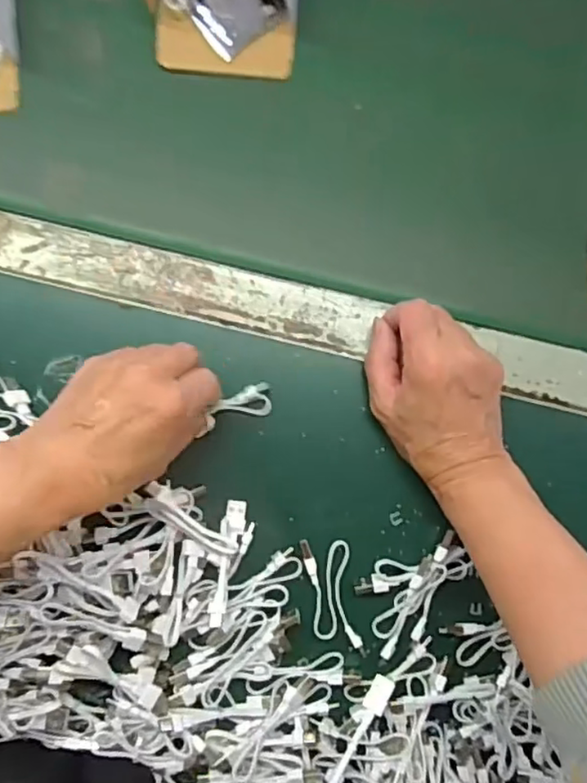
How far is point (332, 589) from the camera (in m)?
0.408
